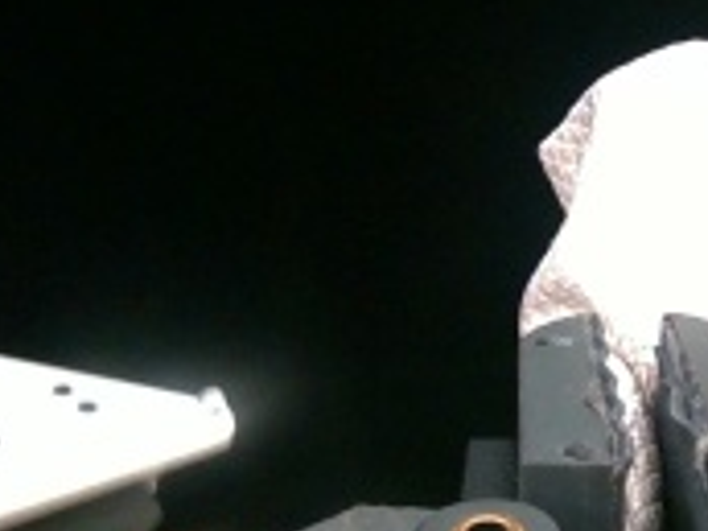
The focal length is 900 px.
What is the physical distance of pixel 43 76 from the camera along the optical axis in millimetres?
1041

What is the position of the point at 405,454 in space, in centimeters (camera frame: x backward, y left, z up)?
(-137.0, -8.1, -29.0)

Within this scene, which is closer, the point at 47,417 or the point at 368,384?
the point at 47,417

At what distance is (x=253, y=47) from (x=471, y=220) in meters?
0.350

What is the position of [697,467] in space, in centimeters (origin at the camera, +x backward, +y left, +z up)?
(-7.5, -3.1, -1.8)

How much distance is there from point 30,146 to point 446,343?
1.877ft

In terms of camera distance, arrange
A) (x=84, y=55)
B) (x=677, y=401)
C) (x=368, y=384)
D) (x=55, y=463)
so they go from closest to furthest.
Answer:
(x=677, y=401)
(x=55, y=463)
(x=84, y=55)
(x=368, y=384)

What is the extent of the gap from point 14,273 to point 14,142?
15.1cm

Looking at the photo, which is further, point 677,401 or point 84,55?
point 84,55

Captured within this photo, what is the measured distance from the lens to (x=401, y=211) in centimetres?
119.1

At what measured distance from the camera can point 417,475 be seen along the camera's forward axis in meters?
1.391

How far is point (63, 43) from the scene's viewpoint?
1.034 m

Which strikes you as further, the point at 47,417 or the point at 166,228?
the point at 166,228

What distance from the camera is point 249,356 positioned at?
123.0cm

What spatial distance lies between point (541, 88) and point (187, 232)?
18.55 inches

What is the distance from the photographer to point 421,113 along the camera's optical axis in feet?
3.747

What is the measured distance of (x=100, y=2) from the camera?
102.8 cm

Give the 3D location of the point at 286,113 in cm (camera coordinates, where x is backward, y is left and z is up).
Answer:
(-111.1, 7.2, 17.6)

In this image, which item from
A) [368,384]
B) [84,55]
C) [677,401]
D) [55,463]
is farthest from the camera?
[368,384]

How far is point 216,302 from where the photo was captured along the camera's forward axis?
1186 millimetres

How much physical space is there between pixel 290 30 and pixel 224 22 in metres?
0.071

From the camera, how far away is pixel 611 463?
0.074 m

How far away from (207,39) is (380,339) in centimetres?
44.8
